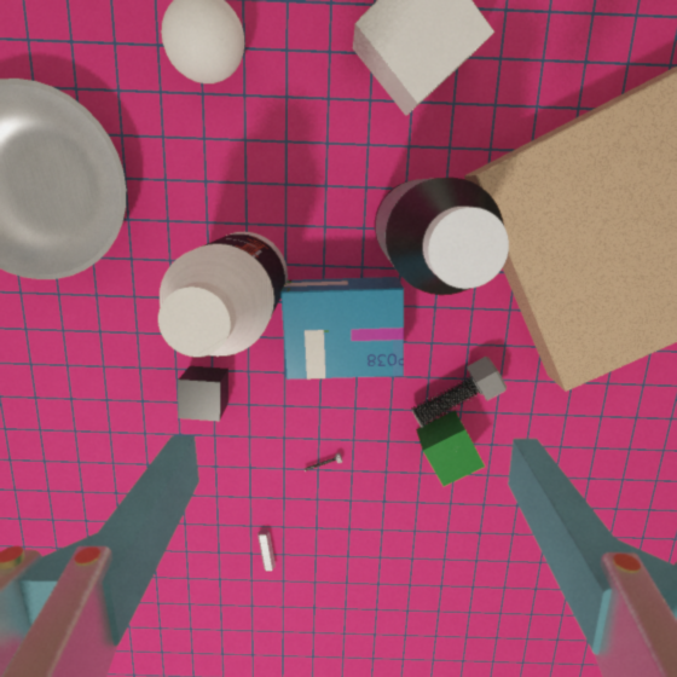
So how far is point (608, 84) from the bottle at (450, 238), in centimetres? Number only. 19.5
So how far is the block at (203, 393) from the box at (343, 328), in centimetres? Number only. 10.2
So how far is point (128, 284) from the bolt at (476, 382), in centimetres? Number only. 23.4
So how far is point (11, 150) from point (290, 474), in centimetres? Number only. 27.4
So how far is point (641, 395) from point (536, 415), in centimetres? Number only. 7.3
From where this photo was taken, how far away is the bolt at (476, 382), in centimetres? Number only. 32.9
